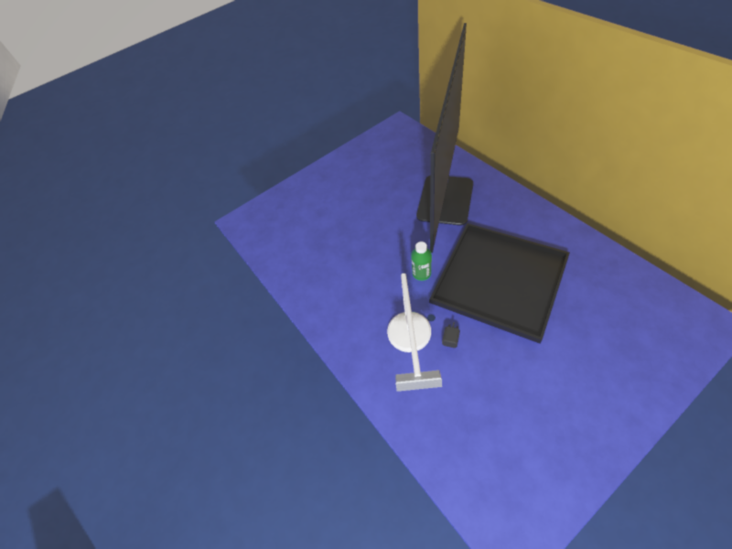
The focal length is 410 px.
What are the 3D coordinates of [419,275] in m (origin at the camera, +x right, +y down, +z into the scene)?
(0.159, 0.004, 1.211)

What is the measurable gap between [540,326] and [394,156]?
83.4cm

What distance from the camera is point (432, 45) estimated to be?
1.532 meters

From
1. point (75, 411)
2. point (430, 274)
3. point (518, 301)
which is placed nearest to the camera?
point (518, 301)

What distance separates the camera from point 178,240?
8.006 feet

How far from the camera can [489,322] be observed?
1.107 meters

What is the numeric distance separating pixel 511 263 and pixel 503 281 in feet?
0.227

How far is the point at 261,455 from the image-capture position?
1.677m

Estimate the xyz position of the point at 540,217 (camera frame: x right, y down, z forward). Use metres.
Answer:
(0.560, -0.184, 1.310)

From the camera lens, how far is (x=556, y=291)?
1128 millimetres

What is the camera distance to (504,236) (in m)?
1.262

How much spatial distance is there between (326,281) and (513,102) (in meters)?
0.877

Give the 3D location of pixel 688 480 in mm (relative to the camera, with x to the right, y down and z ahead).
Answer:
(1143, 731, 1445)

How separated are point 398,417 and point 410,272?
1.441 feet

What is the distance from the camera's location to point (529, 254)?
1231 millimetres

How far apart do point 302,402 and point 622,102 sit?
1564mm

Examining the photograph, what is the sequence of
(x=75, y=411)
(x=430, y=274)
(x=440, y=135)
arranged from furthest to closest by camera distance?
(x=75, y=411) > (x=430, y=274) > (x=440, y=135)

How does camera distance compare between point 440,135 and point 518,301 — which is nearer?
point 440,135

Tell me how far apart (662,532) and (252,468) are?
58.43 inches

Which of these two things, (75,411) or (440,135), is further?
(75,411)

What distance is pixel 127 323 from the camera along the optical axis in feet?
7.019

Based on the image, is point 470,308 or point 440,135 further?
point 470,308

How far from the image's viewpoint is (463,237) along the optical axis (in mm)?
1288
